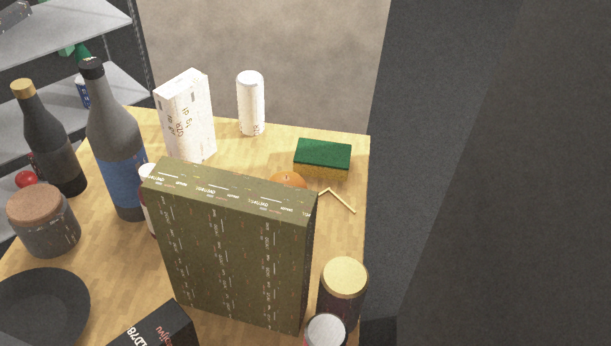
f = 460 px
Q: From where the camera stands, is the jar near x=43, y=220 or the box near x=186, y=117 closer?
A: the jar
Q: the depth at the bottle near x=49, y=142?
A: 74.9 centimeters
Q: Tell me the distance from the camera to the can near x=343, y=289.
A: 60.3 centimeters
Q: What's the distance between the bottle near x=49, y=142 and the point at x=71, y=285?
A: 23.2 centimeters
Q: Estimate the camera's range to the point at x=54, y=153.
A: 76.6 centimeters
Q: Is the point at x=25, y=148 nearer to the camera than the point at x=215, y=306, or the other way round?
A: the point at x=215, y=306
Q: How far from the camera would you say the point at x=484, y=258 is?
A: 79.1 centimeters
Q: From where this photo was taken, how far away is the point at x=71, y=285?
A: 70.7 centimeters
